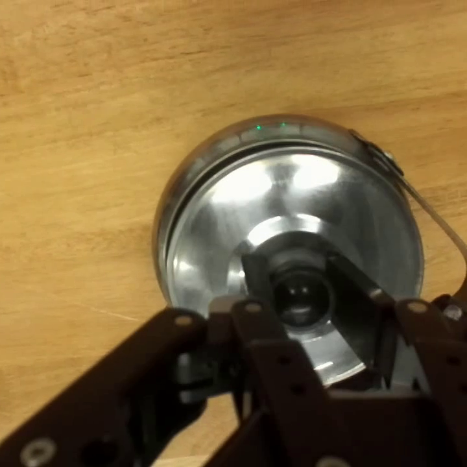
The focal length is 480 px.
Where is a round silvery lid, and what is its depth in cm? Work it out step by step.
Position in the image: (279, 195)
Endpoints: (155, 221), (405, 200)
Span in pixels = √((405 − 155)² + (221 − 200)²) = 251 px
Physical span ≈ 9.2 cm
Depth = focal length × physical span ÷ span in pixels = 480 × 9.2 ÷ 251 = 17.6 cm
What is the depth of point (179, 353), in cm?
10.9
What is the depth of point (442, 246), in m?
0.257
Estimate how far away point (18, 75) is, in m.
0.246
